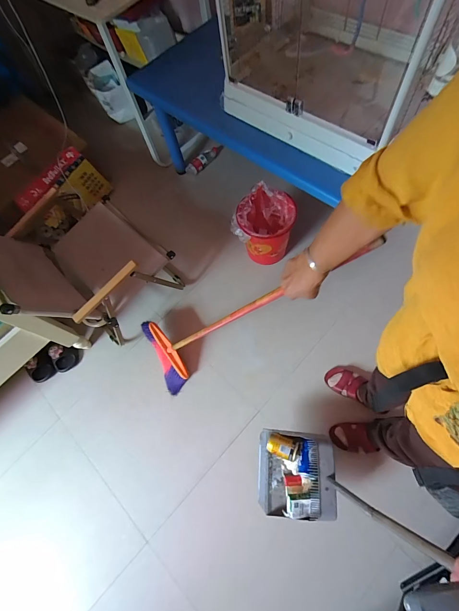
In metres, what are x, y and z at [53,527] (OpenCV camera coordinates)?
(-0.691, 0.872, 1.143)

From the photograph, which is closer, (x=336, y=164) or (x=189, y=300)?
(x=336, y=164)

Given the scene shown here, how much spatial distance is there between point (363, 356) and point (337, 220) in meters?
0.922

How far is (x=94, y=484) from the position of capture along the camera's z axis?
113.4cm

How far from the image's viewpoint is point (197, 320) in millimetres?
1367

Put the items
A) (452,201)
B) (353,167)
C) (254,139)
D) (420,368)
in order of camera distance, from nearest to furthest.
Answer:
(452,201) < (420,368) < (353,167) < (254,139)

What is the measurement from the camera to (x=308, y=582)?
96.7cm

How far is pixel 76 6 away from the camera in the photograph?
3.156 feet

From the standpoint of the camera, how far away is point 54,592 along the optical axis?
1064 millimetres

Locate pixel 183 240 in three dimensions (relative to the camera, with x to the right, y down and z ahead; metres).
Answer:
(-0.272, -0.383, 1.730)

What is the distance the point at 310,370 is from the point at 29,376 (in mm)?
1187

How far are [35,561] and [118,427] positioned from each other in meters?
0.586

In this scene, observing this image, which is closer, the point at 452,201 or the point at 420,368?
the point at 452,201

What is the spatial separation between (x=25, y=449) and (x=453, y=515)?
156.1 cm

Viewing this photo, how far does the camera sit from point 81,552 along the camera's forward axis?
3.577ft

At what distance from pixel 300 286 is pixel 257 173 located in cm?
132.9

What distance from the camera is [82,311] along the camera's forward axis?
94.2 centimetres

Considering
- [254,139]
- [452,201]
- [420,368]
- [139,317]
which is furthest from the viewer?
[139,317]

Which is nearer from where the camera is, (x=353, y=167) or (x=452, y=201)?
(x=452, y=201)

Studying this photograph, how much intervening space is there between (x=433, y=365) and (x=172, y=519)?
112.6 cm

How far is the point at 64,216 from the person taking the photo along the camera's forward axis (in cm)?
139.4

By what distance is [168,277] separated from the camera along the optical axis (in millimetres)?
1410

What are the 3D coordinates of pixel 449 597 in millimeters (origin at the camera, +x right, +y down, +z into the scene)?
(220, 292, 292)
